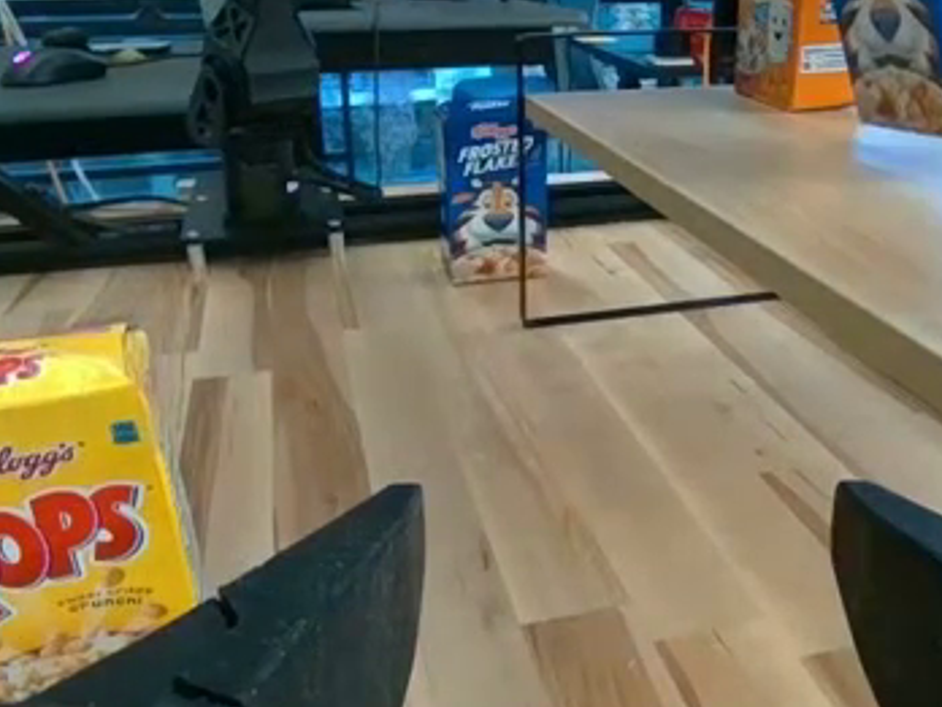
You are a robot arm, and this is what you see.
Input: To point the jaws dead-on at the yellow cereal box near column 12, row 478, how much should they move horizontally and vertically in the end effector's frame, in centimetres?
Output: Left 16 centimetres / down 6 centimetres
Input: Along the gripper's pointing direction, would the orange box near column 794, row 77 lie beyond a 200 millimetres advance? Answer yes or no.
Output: Yes
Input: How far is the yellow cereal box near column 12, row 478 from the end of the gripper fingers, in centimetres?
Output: About 20 centimetres
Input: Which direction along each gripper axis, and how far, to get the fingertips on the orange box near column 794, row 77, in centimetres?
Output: Right 11 centimetres / up 4 centimetres / forward 38 centimetres
